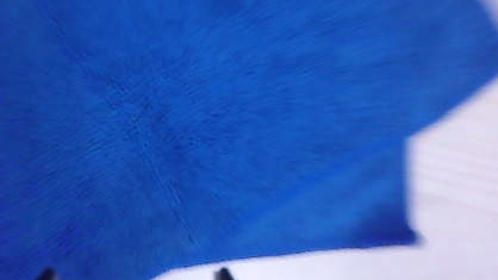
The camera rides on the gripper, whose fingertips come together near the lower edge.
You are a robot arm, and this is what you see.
With a tolerance of 4.5cm, is the gripper pointed at the blue rag? True or false?
true
How far forward must the end effector still travel before its fingertips draw even with the blue rag, in centimetres?
around 13cm
